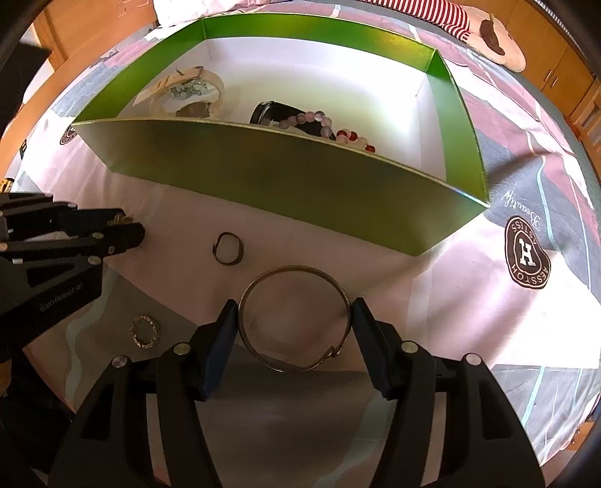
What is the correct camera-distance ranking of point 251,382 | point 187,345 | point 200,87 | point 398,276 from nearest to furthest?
point 187,345, point 251,382, point 398,276, point 200,87

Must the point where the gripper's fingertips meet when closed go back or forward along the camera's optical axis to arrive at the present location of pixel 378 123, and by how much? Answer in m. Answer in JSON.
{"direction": "forward", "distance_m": 0.049}

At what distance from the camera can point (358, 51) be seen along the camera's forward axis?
0.172 meters

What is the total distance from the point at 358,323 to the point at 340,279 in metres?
0.033

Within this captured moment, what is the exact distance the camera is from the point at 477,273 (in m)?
0.135

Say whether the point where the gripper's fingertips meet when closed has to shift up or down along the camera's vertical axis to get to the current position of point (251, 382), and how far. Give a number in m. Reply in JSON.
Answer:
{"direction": "down", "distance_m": 0.041}

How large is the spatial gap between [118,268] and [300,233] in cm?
13.4

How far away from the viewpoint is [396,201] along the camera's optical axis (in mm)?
95

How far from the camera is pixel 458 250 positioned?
14.1 cm

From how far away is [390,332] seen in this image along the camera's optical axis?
0.278 feet

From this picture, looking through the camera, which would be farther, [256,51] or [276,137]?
[256,51]

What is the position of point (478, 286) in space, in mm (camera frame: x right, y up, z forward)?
(135, -31, 131)

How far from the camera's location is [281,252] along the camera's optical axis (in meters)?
0.138

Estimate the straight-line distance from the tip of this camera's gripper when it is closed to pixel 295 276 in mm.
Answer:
19

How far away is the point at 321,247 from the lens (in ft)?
0.456

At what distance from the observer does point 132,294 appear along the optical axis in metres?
0.125

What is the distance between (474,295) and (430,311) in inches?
1.73

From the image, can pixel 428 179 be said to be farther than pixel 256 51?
No

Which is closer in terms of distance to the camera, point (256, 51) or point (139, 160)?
point (139, 160)

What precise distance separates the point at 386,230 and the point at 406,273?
36 mm

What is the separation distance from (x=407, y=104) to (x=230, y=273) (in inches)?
9.33

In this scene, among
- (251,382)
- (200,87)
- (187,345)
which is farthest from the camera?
(200,87)

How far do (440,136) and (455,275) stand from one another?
0.327 feet

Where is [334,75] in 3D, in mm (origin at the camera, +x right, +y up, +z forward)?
(41, 188, 205)

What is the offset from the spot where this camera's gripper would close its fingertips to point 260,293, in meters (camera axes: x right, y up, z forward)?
(-0.022, 0.008, 0.000)

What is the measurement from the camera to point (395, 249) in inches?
5.45

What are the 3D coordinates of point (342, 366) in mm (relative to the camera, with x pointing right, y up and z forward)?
(25, -69, 116)
